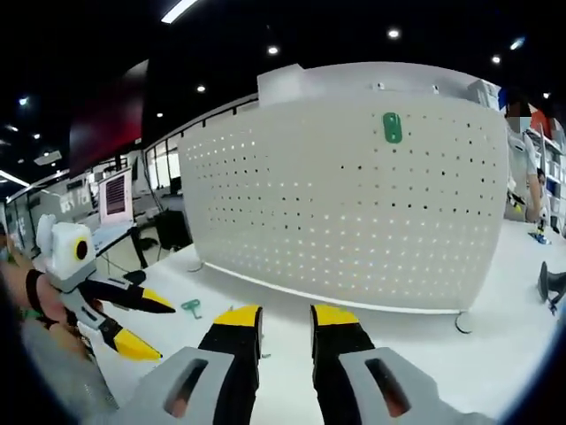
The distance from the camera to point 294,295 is 37.4 centimeters.
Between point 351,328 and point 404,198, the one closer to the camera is point 351,328.
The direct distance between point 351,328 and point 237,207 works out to 34.2 centimeters.
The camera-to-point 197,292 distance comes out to 38.9 centimeters.
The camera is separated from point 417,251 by 23.8 centimeters.
